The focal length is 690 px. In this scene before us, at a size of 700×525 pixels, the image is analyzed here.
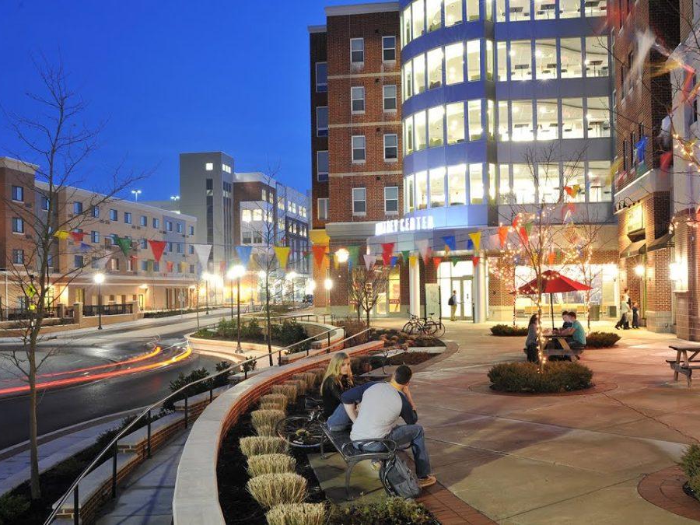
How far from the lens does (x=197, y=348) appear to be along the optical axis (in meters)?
32.4

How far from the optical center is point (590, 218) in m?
38.6

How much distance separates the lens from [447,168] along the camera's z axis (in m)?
40.2

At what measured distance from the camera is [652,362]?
18.3 metres

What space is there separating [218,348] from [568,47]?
26.1 metres

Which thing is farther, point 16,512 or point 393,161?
point 393,161

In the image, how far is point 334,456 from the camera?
8.93 metres

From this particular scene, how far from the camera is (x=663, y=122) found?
2639 centimetres

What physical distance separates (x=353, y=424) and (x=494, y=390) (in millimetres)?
6914

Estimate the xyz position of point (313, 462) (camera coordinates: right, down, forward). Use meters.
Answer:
(-0.45, 2.51, 8.68)

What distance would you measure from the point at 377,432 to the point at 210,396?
5.77m

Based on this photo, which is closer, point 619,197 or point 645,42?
point 645,42

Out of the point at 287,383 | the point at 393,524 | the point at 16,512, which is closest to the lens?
the point at 393,524

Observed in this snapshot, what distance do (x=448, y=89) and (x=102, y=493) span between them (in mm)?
35830

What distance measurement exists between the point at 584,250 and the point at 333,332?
16.7 meters

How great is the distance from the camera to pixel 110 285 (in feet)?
243

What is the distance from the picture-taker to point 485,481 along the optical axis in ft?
24.8

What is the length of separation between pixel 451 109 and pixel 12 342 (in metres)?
28.6

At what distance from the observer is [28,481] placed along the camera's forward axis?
9110 mm

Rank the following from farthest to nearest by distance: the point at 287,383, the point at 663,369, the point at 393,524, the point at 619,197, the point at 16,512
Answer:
the point at 619,197
the point at 663,369
the point at 287,383
the point at 16,512
the point at 393,524

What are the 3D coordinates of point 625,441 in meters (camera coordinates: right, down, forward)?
(3.66, 2.38, 9.04)

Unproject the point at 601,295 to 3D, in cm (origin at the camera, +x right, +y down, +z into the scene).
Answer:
(1499, 195, 4061)

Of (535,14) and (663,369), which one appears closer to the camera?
(663,369)
